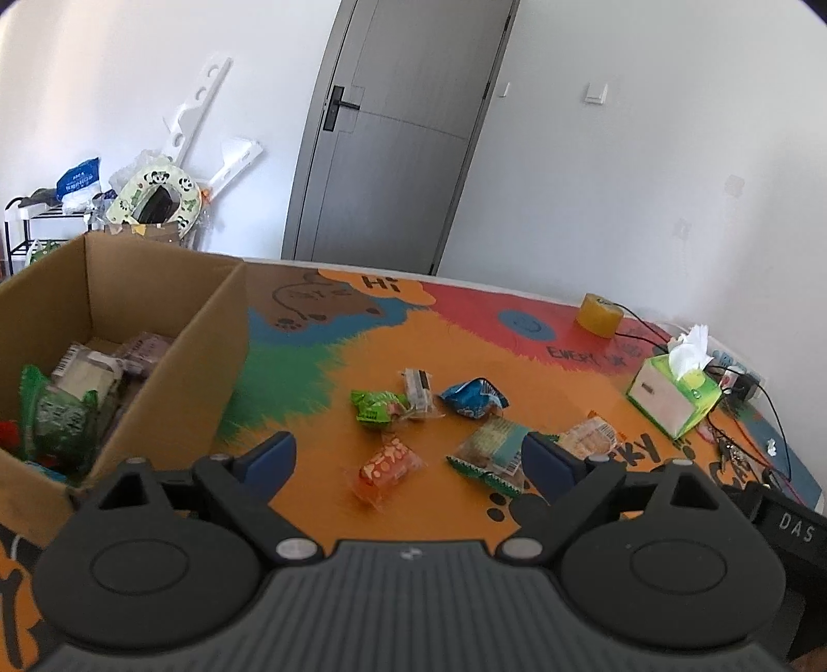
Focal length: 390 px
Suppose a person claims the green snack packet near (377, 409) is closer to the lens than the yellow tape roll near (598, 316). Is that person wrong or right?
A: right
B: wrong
A: right

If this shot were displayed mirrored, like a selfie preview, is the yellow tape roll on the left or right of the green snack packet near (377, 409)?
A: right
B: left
B: left

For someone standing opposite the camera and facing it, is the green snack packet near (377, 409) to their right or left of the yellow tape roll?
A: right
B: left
A: right

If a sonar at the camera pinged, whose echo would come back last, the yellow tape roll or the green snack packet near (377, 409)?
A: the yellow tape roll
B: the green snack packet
A: the yellow tape roll

